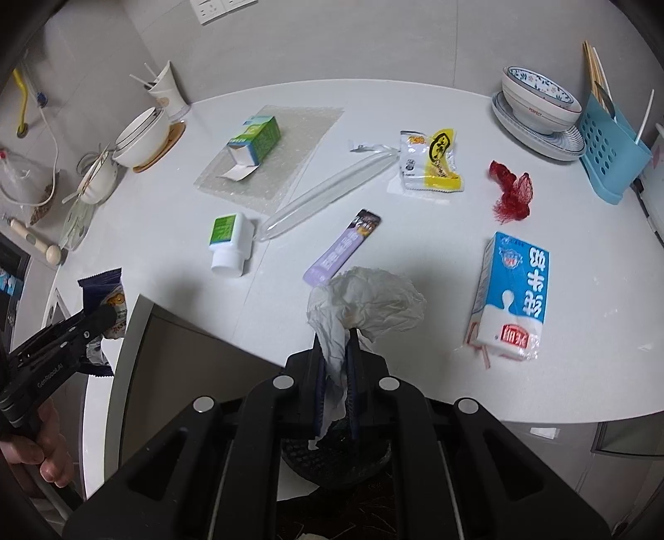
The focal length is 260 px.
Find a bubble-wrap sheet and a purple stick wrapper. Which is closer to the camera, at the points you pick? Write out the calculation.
Bubble-wrap sheet: at (261, 192), depth ≈ 32.8 cm
Purple stick wrapper: at (365, 222), depth ≈ 27.0 cm
Depths: 27.0 < 32.8
Closer to the camera: purple stick wrapper
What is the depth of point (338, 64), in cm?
40.9
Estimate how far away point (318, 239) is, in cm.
28.2
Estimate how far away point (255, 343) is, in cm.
24.6
